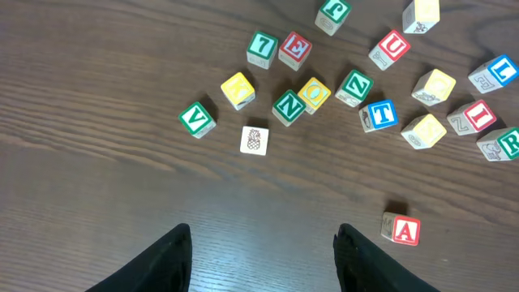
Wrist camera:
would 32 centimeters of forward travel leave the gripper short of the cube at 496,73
no

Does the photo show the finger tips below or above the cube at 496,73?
In the photo, the finger tips are below the cube at 496,73.

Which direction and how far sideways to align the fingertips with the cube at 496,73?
It comes to 0.283 meters right.

